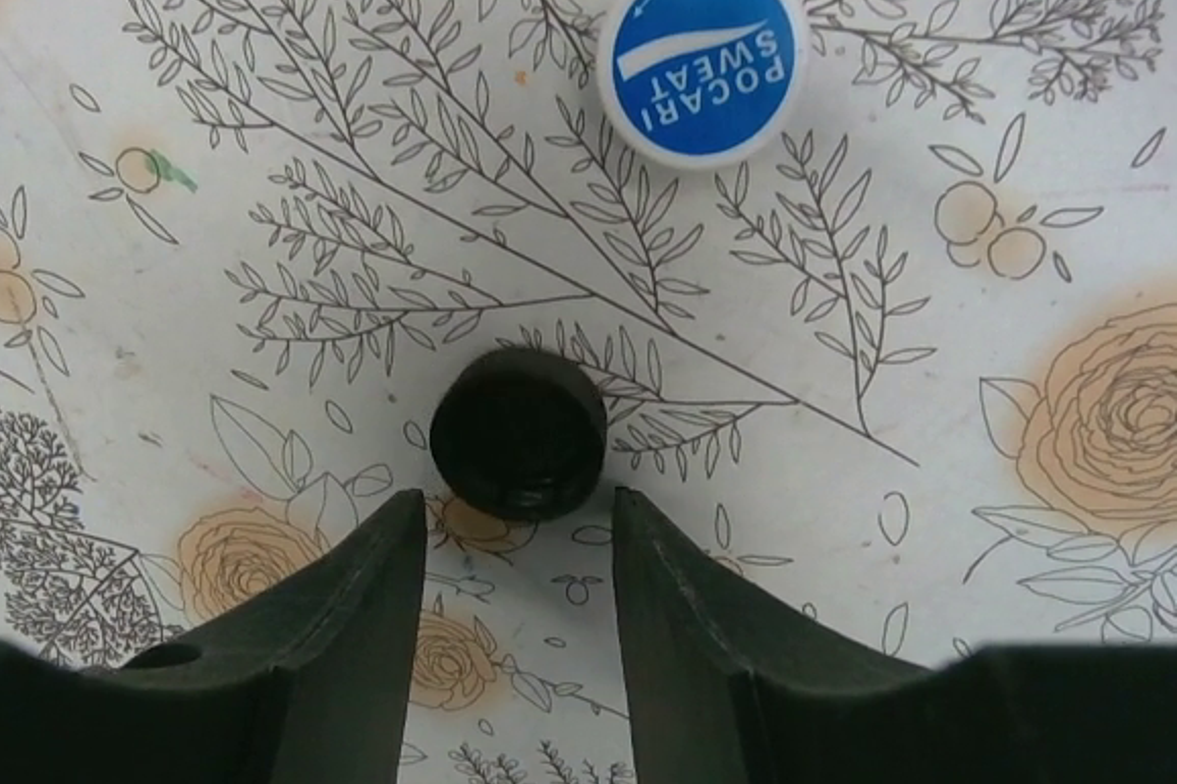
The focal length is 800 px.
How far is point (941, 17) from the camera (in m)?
0.115
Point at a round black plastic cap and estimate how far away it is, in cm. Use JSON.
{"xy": [518, 428], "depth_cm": 13.8}
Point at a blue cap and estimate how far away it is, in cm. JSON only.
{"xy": [703, 41], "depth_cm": 10.8}
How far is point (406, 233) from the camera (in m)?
0.140
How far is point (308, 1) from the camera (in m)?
0.128
